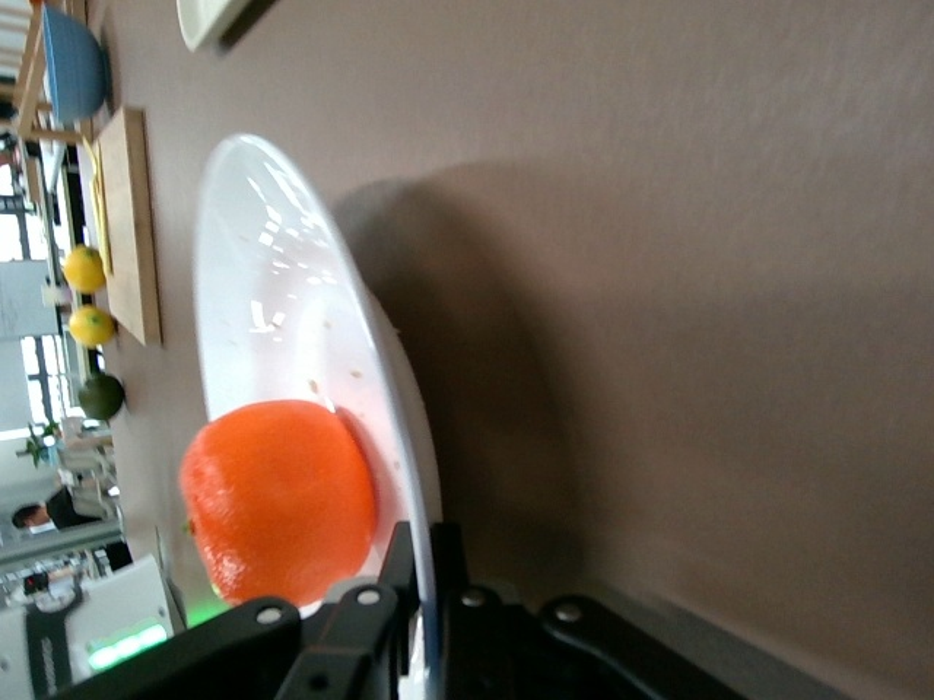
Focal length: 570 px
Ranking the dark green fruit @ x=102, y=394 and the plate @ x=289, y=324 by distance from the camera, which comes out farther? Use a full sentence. Between the dark green fruit @ x=102, y=394 and the plate @ x=289, y=324, the greater distance from the camera belongs to the dark green fruit.
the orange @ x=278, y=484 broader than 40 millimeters Yep.
